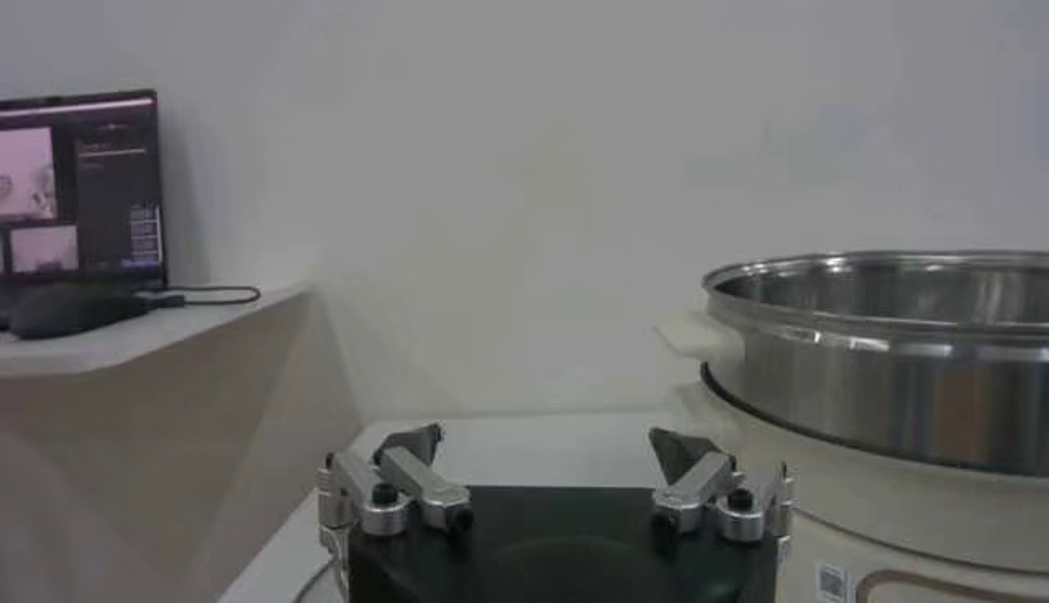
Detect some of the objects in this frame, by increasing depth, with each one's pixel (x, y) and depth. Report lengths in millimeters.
stainless steel pot: [931, 358]; 258 mm
white electric cooker: [867, 528]; 297 mm
black computer mouse: [64, 310]; 470 mm
black laptop: [81, 190]; 733 mm

